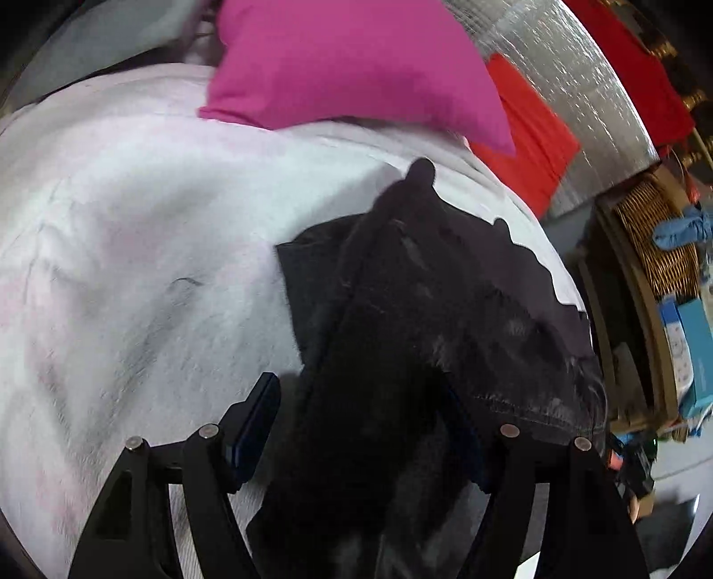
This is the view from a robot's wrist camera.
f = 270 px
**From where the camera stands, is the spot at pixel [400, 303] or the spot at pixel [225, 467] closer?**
The spot at pixel [225, 467]

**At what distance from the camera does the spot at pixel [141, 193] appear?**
11.5 centimetres

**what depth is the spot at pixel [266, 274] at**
14.6 centimetres

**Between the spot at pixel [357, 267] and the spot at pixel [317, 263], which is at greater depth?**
The spot at pixel [317, 263]

